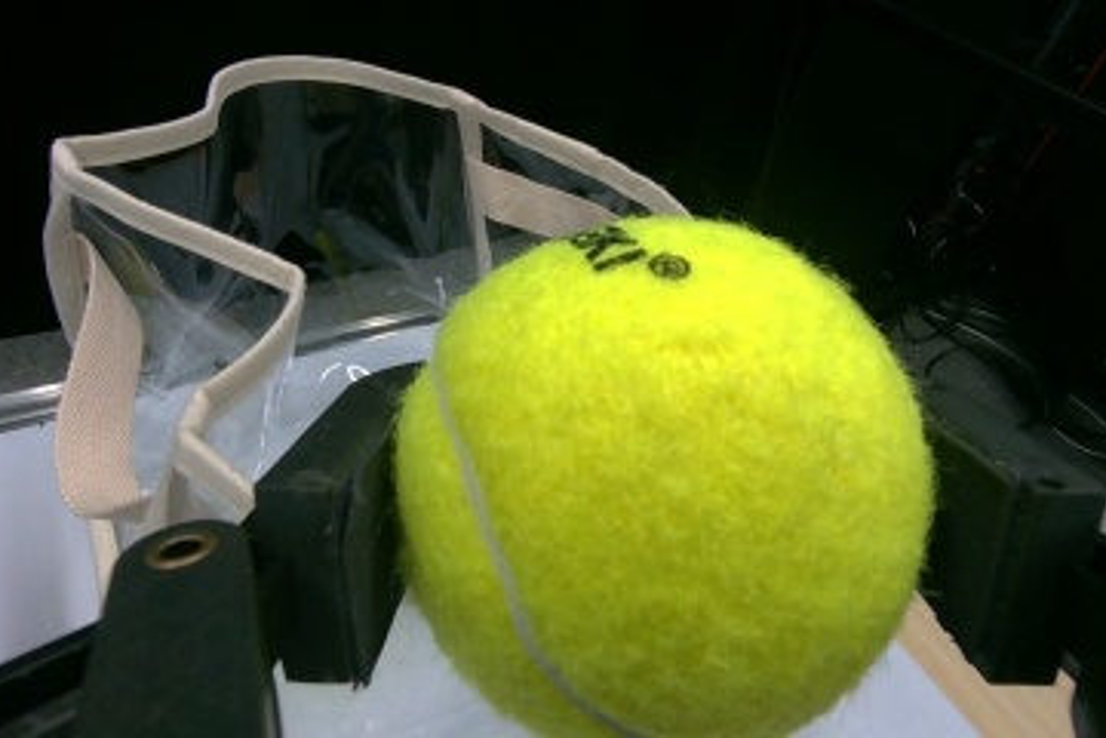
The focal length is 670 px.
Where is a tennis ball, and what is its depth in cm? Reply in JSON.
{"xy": [665, 468], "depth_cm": 6.1}
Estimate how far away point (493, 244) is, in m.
0.36
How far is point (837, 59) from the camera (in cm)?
126.1
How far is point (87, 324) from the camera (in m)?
0.24
